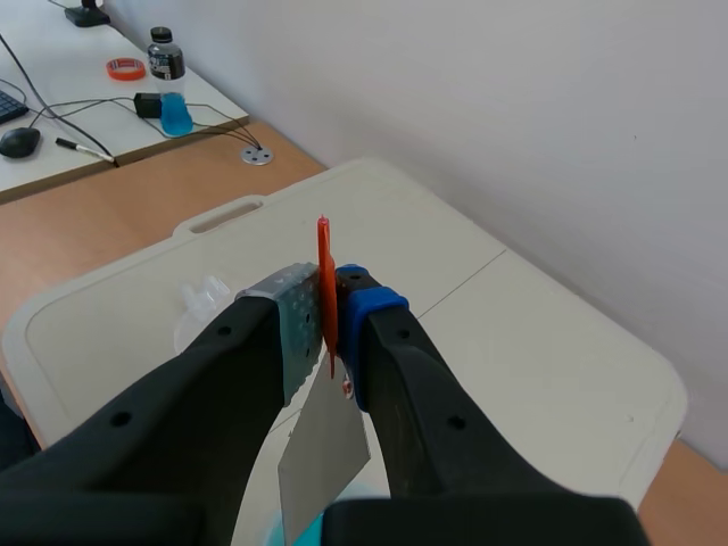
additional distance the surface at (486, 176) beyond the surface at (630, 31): 23.1 centimetres.
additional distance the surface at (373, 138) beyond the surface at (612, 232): 25.2 centimetres.
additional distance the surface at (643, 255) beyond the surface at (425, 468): 54.5 centimetres.
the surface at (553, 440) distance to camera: 43.7 centimetres.
